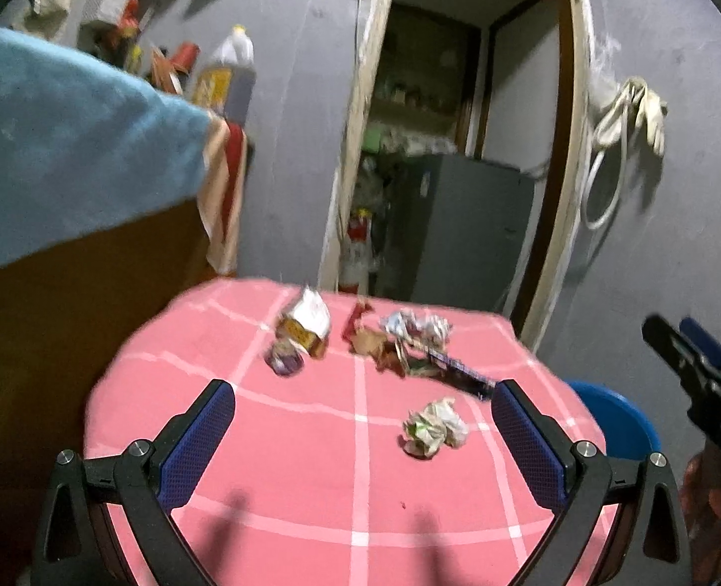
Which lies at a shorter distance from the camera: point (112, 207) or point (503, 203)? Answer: That's point (112, 207).
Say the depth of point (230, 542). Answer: Looks like 111mm.
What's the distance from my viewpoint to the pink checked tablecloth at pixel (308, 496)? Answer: I'd say 152mm.
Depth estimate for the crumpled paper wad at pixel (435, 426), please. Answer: Roughly 196mm from the viewpoint.
